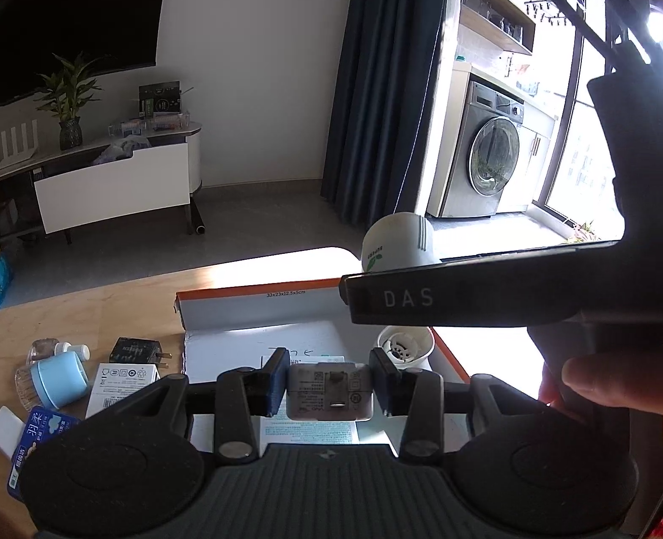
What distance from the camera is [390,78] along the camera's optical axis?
1058 mm

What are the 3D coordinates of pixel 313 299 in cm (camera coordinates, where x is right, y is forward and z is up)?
(-1.9, 32.8, -3.1)

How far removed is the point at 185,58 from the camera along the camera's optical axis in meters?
1.07

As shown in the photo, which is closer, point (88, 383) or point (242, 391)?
point (242, 391)

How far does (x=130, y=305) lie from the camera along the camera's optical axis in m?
0.32

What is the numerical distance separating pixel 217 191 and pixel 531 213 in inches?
90.34

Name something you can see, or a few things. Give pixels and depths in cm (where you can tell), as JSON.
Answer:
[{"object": "clear bottle", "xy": [44, 350]}, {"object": "small white charger", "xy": [329, 391], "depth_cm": 12.1}, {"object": "white carton", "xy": [120, 386], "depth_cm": 20.3}, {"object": "blue packet", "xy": [35, 438]}, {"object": "leaflet", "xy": [308, 430], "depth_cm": 19.7}, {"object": "black plug adapter", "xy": [137, 351], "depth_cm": 24.3}]

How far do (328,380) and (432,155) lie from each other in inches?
52.23

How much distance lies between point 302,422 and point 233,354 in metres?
0.11

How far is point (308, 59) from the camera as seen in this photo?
1.31 m

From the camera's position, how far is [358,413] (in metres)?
0.12

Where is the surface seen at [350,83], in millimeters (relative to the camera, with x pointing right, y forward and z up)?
(90, 1292, 872)

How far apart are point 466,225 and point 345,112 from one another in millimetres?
927

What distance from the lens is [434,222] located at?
1.65m

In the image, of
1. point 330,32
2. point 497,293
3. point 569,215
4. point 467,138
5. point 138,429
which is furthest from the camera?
point 569,215

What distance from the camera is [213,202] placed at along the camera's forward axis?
1514 millimetres

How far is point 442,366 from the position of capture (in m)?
0.26

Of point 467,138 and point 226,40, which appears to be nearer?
point 226,40
